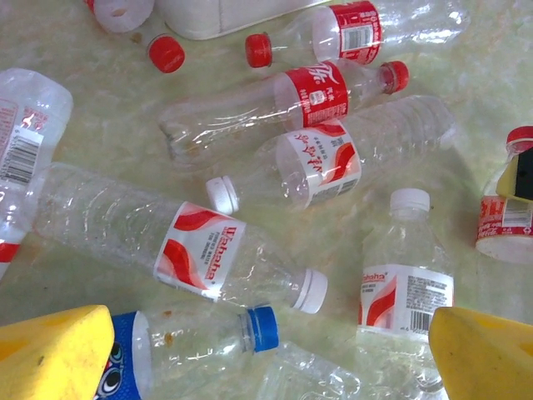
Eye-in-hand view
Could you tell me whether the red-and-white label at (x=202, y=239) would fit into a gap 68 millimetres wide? yes
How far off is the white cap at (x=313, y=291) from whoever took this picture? 240 millimetres
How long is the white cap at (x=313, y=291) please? 31 millimetres
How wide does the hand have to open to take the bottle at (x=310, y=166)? 60 millimetres
